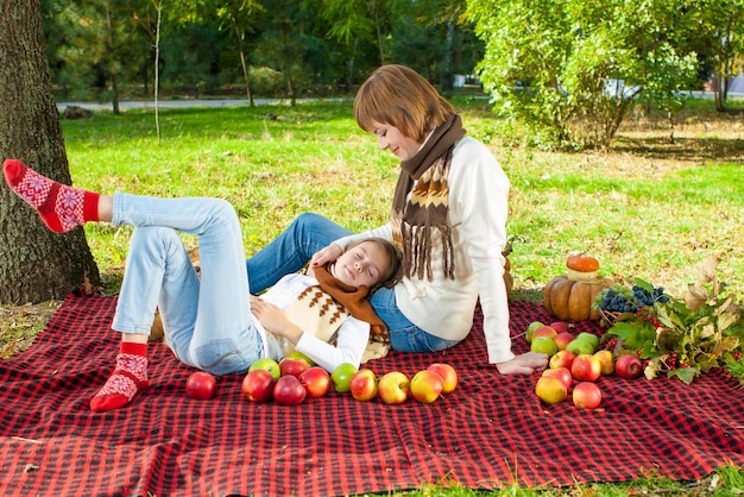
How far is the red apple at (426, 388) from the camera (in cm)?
403.1
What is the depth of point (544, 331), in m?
4.797
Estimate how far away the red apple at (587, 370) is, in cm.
426.8
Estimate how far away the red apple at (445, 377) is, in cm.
417.6
